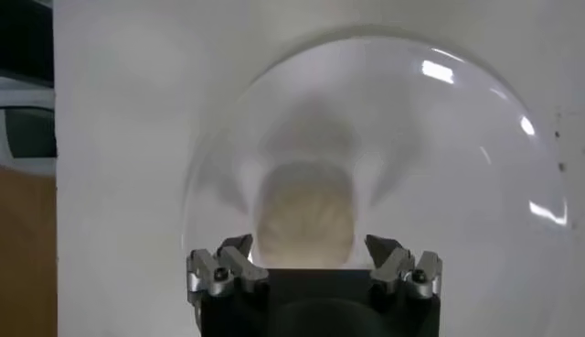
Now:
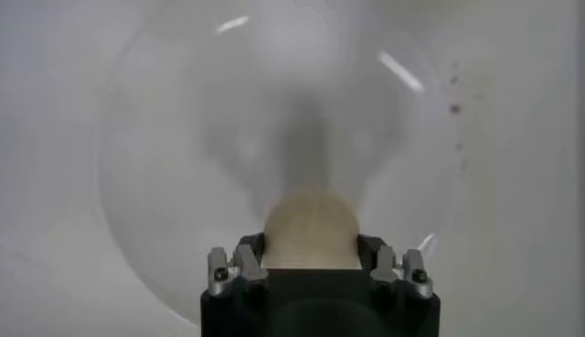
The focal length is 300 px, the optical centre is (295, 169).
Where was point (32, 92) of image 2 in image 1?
[121, 172]
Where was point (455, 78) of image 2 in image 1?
[566, 134]
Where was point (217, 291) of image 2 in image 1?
on the gripper
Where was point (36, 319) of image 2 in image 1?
out of view
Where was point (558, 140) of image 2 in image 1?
out of view
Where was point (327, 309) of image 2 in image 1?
on the gripper
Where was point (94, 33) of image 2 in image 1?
[179, 109]
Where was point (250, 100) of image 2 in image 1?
[340, 172]
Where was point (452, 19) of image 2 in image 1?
[562, 68]
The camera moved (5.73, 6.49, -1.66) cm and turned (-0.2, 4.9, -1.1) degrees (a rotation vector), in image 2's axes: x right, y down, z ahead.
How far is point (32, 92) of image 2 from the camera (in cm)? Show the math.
Match in image 1: (121, 172)
Lens distortion: small
Without the rotation = (121, 172) rotated by (0.2, -4.9, 1.1) degrees = (85, 167)
Disparity in y = 167 - 92 = 75 px
Pixels from centre = 167 - 169 = -2 px
Depth = (focal length * move down - pixels from centre * move ahead) / disparity = (300 * 6.49 - (-2) * (-1.66)) / 75 = (1947 - 3.32) / 75 = 1943.68 / 75 = 25.9 cm
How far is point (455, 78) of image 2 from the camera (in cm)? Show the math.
Match in image 1: (566, 134)
Lens distortion: small
Without the rotation = (566, 134) rotated by (0.2, -4.9, 1.1) degrees = (523, 140)
Disparity in x = 523 - 455 = 68 px
Pixels from centre = 523 - 295 = 228 px
Depth = (focal length * move right - pixels from centre * move ahead) / disparity = (300 * 5.73 - 228 * (-1.66)) / 68 = (1719 - (-378.48)) / 68 = 2097.48 / 68 = 30.8 cm
